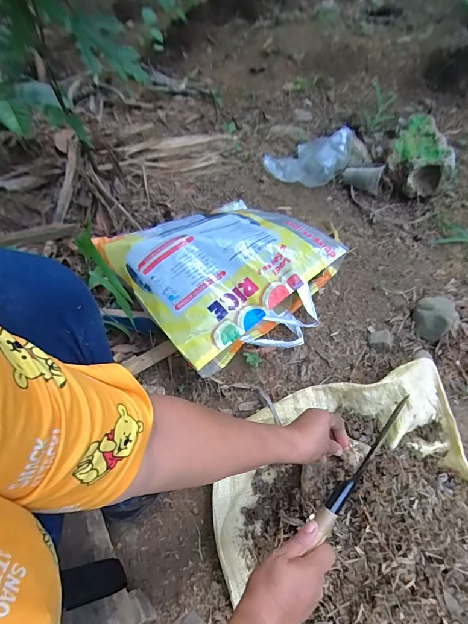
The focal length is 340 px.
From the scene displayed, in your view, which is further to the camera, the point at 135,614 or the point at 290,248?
the point at 290,248

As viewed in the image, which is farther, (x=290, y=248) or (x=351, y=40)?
(x=351, y=40)

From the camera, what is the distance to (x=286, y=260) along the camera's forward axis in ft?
2.27

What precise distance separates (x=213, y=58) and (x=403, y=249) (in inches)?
49.54

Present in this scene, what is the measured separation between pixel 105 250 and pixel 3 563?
0.62 metres

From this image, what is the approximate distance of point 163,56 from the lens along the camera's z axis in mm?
1525

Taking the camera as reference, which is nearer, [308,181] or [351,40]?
[308,181]

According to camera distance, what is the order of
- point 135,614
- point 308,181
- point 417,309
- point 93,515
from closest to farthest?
point 135,614 → point 93,515 → point 417,309 → point 308,181

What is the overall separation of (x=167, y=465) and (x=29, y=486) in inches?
4.92

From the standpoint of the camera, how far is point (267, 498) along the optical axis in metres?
0.53

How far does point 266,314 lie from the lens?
65.6 centimetres

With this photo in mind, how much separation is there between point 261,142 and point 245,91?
0.825 ft

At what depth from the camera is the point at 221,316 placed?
65.4cm

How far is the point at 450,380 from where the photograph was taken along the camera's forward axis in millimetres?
642

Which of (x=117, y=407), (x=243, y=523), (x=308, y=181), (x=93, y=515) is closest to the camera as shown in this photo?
(x=117, y=407)

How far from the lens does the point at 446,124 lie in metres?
1.20

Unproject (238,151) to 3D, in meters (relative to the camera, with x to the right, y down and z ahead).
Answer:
(0.017, -0.503, 1.164)

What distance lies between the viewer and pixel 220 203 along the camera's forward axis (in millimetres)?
981

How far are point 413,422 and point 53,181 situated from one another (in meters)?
1.10

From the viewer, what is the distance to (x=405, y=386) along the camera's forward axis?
590 millimetres

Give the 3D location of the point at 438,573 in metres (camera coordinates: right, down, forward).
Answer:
(0.244, 0.313, 0.370)

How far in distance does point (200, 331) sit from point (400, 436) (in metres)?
0.40

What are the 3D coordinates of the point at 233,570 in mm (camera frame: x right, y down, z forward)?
(-1, 378, 462)
